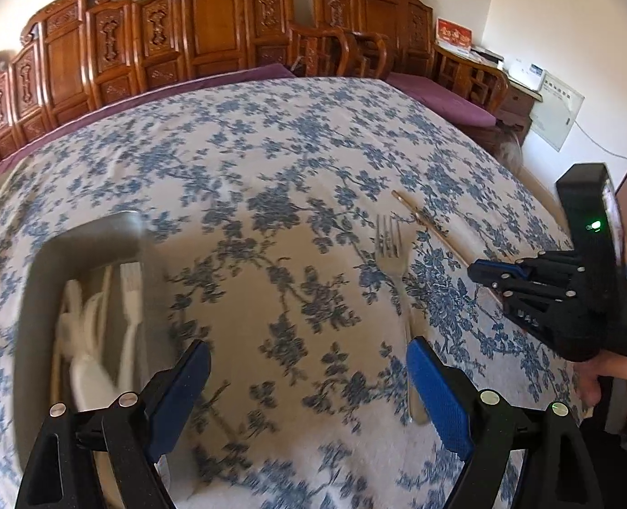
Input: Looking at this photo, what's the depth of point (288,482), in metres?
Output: 0.126 metres.
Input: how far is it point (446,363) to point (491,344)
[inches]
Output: 2.1 inches.
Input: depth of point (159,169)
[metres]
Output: 0.307 metres.
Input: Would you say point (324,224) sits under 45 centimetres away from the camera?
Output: Yes.
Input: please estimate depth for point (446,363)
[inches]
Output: 7.2 inches.
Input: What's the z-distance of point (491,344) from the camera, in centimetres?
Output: 19.3 centimetres.
